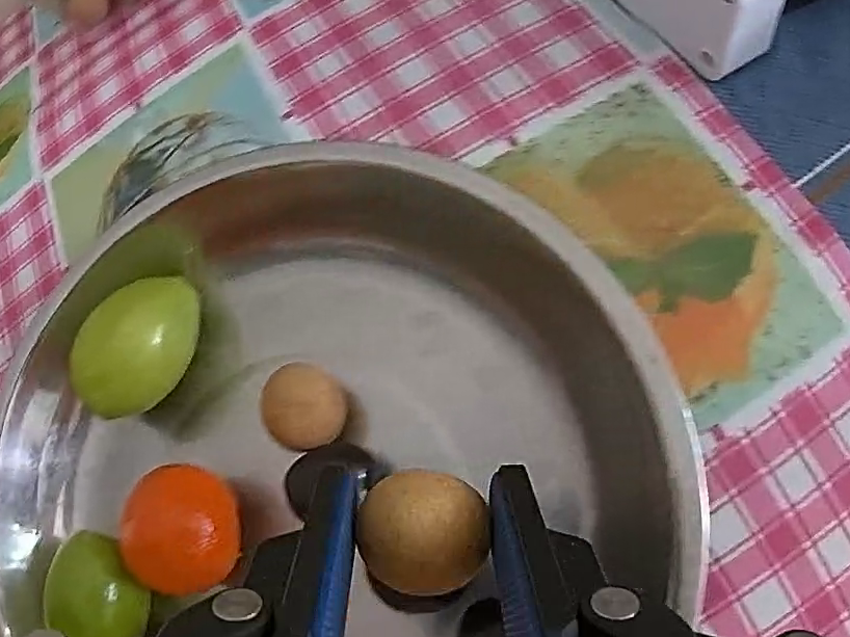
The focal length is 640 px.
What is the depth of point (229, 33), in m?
0.27
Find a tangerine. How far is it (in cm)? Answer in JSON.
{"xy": [182, 528], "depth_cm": 16.6}
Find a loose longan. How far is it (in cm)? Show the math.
Position in the image: (304, 405)
Edges: (261, 422), (346, 388)
Span in pixels = √((346 - 261)² + (422 - 388)²) = 92 px
Actual span ≈ 2.7 cm
Distance from the camera = focal length × actual span / span in pixels = 640 × 2.7 / 92 = 18.8 cm
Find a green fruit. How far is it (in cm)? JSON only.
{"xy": [135, 346], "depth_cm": 19.3}
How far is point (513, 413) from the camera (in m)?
0.18
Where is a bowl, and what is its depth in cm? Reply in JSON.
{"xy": [523, 253], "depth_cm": 17.6}
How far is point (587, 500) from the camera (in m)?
0.17
